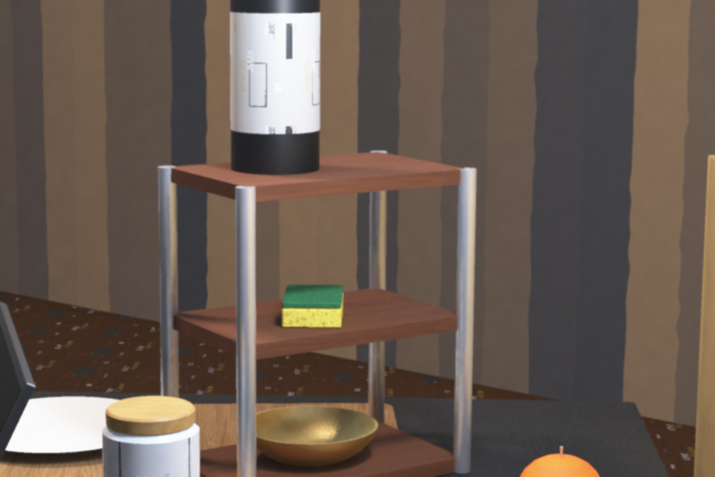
Need depth of the sponge at [313, 306] from the camera.
163 centimeters
I need the depth offset of point [658, 54] relative to the jar at [150, 438], please.
263 centimeters
Tell me the distance from the viewpoint to the bowl at [313, 431].
177 centimeters
